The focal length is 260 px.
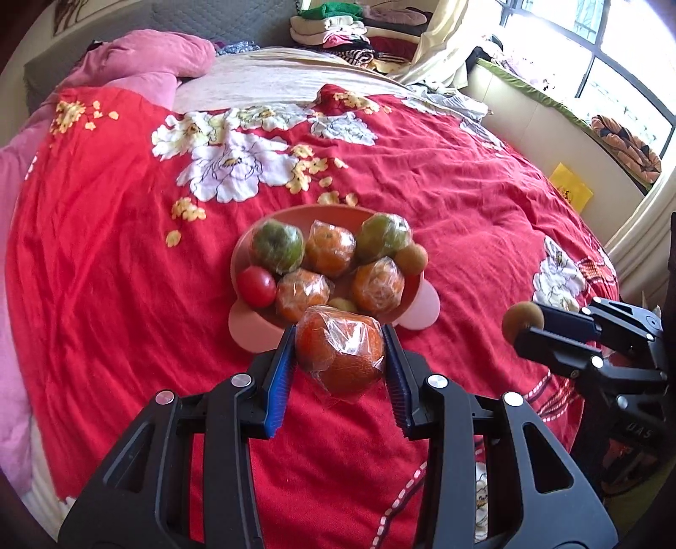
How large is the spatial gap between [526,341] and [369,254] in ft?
0.44

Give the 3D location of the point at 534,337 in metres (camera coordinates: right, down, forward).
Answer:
(0.100, 0.034, 0.101)

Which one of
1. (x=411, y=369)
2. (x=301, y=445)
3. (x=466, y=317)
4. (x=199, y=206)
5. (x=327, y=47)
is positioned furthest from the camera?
(x=327, y=47)

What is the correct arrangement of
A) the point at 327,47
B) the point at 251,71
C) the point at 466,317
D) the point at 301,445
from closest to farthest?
1. the point at 301,445
2. the point at 466,317
3. the point at 251,71
4. the point at 327,47

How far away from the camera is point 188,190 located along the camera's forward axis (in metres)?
0.24

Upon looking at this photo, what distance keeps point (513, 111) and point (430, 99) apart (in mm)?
637

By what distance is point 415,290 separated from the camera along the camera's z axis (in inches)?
7.86

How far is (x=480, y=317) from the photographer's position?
0.642ft

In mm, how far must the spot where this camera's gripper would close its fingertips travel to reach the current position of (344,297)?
68

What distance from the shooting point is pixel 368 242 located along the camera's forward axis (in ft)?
0.68

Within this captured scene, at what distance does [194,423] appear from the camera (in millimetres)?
62

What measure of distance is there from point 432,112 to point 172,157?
0.54 metres

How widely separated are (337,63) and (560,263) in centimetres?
102.2

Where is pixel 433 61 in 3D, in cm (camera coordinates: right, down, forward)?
(59.1, -128.1, 112.8)

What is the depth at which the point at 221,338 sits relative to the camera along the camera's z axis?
166 millimetres

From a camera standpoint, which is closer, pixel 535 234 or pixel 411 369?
pixel 411 369

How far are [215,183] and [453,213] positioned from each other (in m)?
0.28

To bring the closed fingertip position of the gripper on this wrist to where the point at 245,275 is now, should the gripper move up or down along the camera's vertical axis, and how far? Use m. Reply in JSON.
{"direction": "up", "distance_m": 0.031}

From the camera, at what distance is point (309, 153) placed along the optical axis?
30.2 centimetres

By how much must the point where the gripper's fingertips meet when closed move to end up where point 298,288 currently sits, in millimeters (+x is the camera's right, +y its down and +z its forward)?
(-26, -23, 47)

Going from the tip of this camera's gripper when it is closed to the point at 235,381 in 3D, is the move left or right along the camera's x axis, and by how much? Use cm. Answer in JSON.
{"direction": "left", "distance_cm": 3.4}

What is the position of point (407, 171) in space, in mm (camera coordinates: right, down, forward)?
(92, -129, 314)

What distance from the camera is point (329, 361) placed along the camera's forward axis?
89 mm

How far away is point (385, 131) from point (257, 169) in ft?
0.78

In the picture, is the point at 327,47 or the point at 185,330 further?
the point at 327,47

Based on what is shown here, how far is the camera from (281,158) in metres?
0.29
